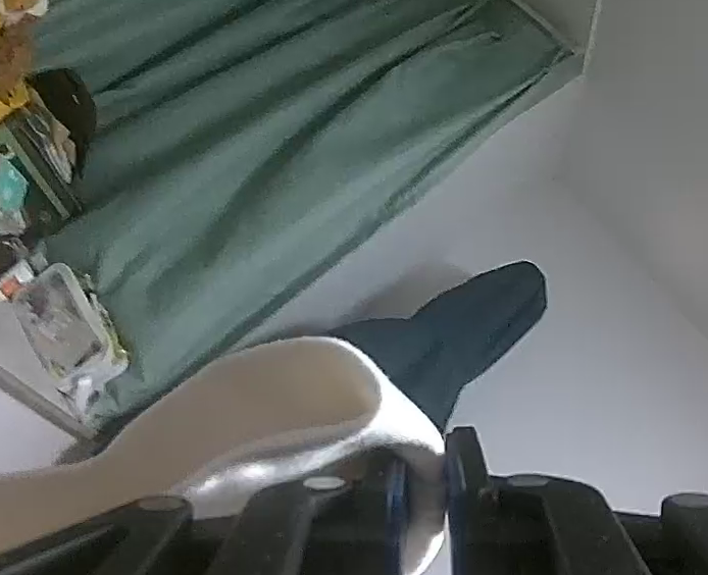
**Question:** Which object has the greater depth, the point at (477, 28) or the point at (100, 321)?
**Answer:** point at (477, 28)

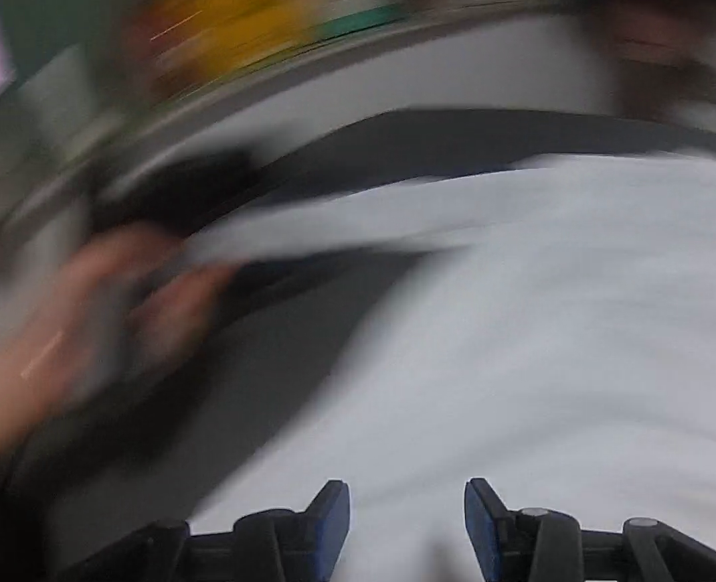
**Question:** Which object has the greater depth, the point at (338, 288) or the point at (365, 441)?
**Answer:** point at (338, 288)

